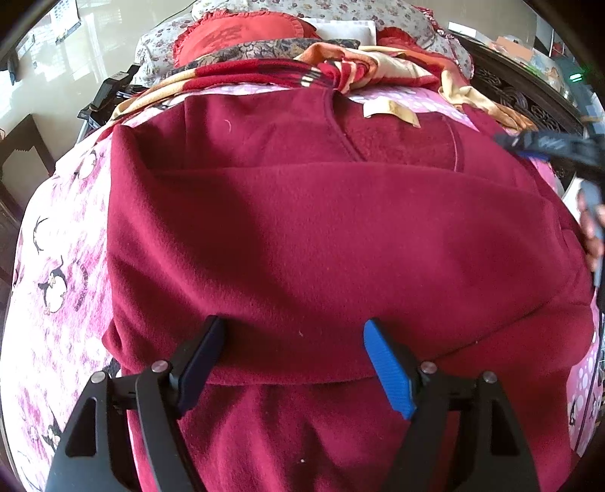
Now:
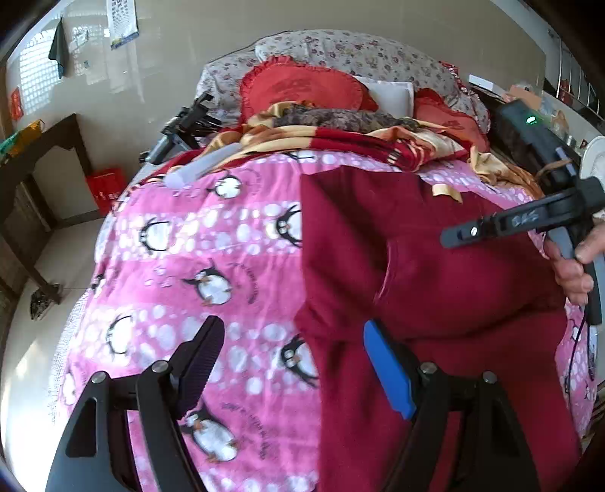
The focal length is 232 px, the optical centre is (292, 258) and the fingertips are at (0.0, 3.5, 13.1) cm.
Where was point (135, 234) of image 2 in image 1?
[31, 236]
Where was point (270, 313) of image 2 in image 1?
[92, 322]
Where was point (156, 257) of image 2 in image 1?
[39, 257]
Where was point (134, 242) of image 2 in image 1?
[30, 243]
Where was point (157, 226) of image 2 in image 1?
[42, 224]
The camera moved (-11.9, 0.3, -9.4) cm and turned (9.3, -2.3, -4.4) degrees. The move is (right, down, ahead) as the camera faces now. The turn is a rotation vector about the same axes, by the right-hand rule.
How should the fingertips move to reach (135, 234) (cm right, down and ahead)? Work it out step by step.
Match in image 1: (31, 236)
Lens distortion: too large to triangulate
Depth by eye ≈ 26.2 cm
Right of the camera ≈ -21.2 cm
Down from the camera ≈ -3.3 cm
From the fingertips = (right, down, depth) − fingertips = (-21.2, -3.3, 26.2) − (0.0, 3.5, 13.1) = (-21.2, -6.8, 13.1) cm
Between the fingers? no
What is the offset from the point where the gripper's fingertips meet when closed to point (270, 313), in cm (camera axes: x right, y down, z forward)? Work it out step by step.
Match in image 1: (92, 322)
Lens distortion: too large to triangulate
Depth by eye ≈ 20.4 cm
Right of the camera = (x − centre x) × depth / focal length = (270 − 292) × 20.4 / 232 = -1.9 cm
Down from the camera = (y − centre y) × depth / focal length = (313 − 258) × 20.4 / 232 = 4.8 cm
From the fingertips = (right, down, depth) − fingertips = (-1.9, 4.8, 20.4) − (0.0, 3.5, 13.1) = (-1.9, 1.3, 7.3) cm
Between the fingers? no
